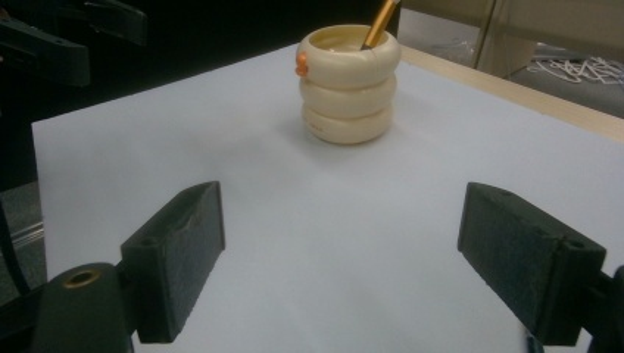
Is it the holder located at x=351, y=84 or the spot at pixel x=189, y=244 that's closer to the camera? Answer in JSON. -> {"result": "spot at pixel x=189, y=244"}
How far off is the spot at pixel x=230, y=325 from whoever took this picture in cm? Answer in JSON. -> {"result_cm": 20.9}
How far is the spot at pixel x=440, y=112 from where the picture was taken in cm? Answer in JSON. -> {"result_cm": 38.8}
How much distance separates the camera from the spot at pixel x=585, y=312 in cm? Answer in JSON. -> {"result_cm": 6.3}
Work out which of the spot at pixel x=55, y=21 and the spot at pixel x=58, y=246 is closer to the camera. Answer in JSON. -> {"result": "spot at pixel x=55, y=21"}
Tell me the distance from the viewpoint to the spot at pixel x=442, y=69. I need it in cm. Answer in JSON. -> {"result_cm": 52.3}
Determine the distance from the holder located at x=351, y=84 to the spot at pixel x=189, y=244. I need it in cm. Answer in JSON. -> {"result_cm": 25.0}
